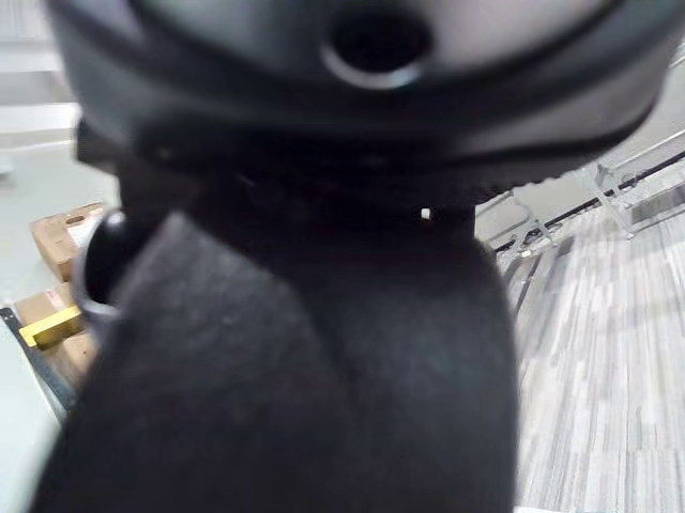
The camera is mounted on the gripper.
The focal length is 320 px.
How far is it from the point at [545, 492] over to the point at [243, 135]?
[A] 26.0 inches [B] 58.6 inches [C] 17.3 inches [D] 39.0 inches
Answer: D
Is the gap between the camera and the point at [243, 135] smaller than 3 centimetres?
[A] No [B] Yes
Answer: A
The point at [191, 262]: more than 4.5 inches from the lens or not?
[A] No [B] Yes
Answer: A
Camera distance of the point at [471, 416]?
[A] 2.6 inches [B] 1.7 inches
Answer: A
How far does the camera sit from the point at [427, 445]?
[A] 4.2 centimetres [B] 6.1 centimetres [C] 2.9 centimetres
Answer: B
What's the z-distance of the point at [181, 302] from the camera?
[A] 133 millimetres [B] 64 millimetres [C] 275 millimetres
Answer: B
